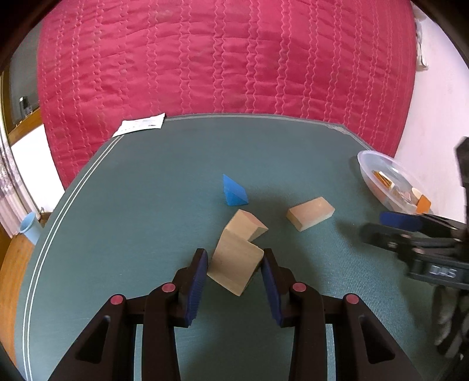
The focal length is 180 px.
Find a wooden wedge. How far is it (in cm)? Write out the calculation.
Location: (249, 225)
Edge pixels: (232, 217), (258, 236)
Size in pixels = sqrt((258 - 232)^2 + (236 - 217)^2) = 32 px
Actual size ≈ 3.3 cm
Depth = focal length * actual size / size in pixels = 180 * 3.3 / 32 = 18.6 cm
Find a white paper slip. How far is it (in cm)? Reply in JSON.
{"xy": [140, 124], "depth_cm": 42.3}
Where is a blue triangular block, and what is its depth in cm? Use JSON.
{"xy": [234, 190], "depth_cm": 20.8}
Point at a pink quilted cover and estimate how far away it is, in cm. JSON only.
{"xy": [219, 58], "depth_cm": 39.6}
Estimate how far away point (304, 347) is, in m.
0.042
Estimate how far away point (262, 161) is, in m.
0.299
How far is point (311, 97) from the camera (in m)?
0.502
